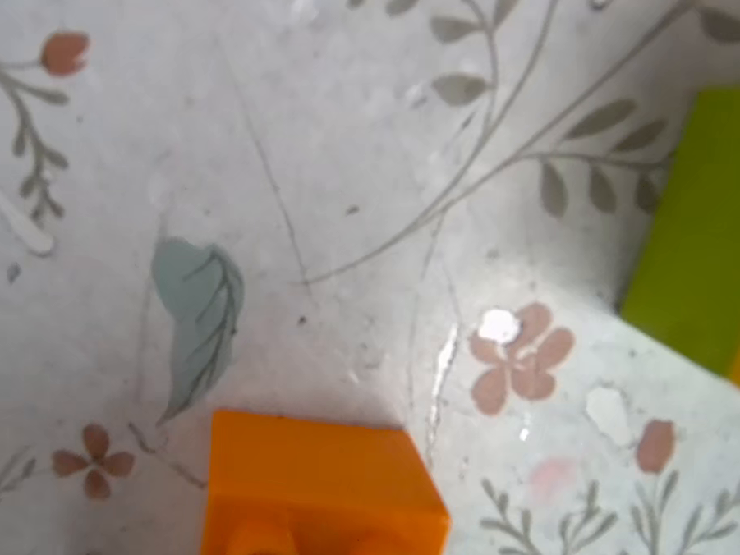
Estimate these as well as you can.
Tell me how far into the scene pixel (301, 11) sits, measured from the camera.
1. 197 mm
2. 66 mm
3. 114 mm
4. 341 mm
2
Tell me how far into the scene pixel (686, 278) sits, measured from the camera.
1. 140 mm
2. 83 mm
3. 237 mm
2
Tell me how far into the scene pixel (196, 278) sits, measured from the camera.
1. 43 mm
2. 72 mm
2
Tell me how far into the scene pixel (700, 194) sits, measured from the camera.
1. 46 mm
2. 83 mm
2
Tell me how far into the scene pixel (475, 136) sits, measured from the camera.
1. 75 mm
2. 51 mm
1
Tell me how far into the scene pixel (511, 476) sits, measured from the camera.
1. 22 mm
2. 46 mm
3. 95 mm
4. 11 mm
3
